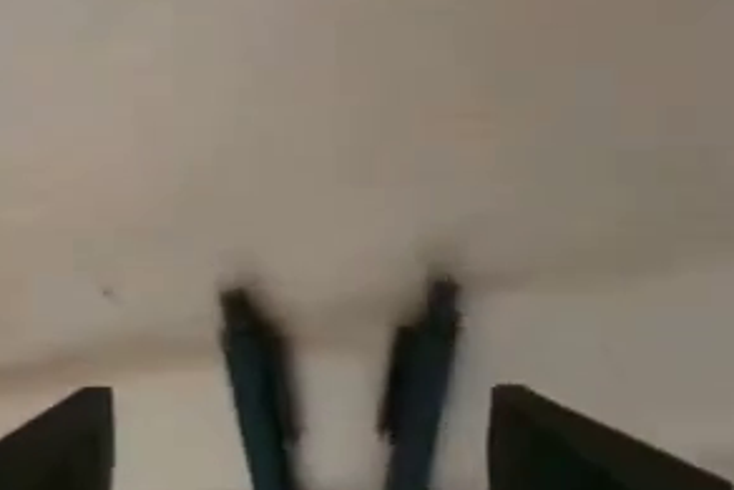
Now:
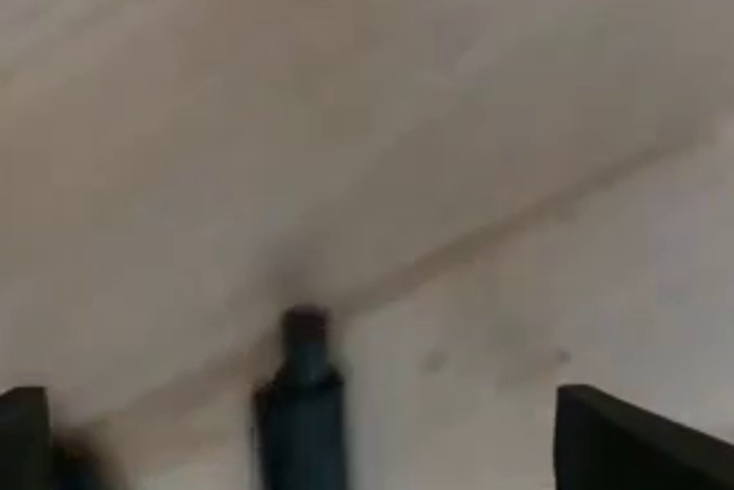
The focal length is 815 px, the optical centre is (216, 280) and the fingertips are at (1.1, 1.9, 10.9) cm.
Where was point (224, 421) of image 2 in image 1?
[375, 337]
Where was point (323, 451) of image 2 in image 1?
[433, 377]
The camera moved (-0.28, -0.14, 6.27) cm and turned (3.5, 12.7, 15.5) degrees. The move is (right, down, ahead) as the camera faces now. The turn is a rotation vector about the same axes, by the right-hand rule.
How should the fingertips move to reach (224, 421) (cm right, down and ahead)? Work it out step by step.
In image 1: (375, 337)
Lens distortion: small
With the camera's turn undone = (375, 337) rotated by (-3.5, -12.7, -15.5) degrees = (211, 365)
Parallax in y = 365 - 421 = -56 px
Pixels from centre = 365 - 280 = 85 px
Depth = (focal length · move down - pixels from centre · move ahead) / parallax = (815 · (-0.14) - 85 · 6.27) / (-56) = (-114.1 - 532.95) / (-56) = -647.05 / (-56) = 11.6 cm
Right of the camera = (x - centre x) · depth / focal length = (224 - 216) · 11.6 / 815 = 0.1 cm
Down from the camera = (y - centre y) · depth / focal length = (421 - 280) · 11.6 / 815 = 2.0 cm
From the fingertips = (right, down, depth) - fingertips = (0.1, 2.0, 11.6) - (1.1, 1.9, 10.9) = (-1.0, 0.1, 0.7) cm
Between the fingers? maybe
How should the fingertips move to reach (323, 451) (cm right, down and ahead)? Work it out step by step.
In image 1: (433, 377)
Lens distortion: small
With the camera's turn undone = (433, 377) rotated by (-3.5, -12.7, -15.5) degrees = (274, 387)
Parallax in y = 387 - 451 = -64 px
Pixels from centre = 387 - 280 = 107 px
Depth = (focal length · move down - pixels from centre · move ahead) / parallax = (815 · (-0.14) - 107 · 6.27) / (-64) = (-114.1 - 670.89) / (-64) = -784.99 / (-64) = 12.3 cm
Right of the camera = (x - centre x) · depth / focal length = (323 - 216) · 12.3 / 815 = 1.6 cm
Down from the camera = (y - centre y) · depth / focal length = (451 - 280) · 12.3 / 815 = 2.6 cm
From the fingertips = (right, down, depth) - fingertips = (1.6, 2.6, 12.3) - (1.1, 1.9, 10.9) = (0.5, 0.7, 1.4) cm
Between the fingers? maybe
